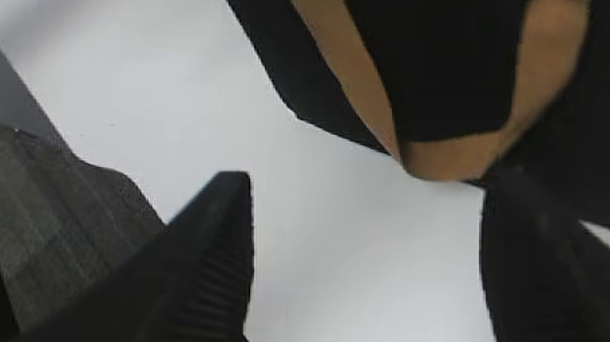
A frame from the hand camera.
Looking at this photo, what's the depth of the bag at pixel [478, 15]? Tell me briefly. -> 0.312m from the camera.
how far sideways is the bag at pixel [478, 15] from the tool tip
Tell me briefly. -> Looks like 0.056m to the right.
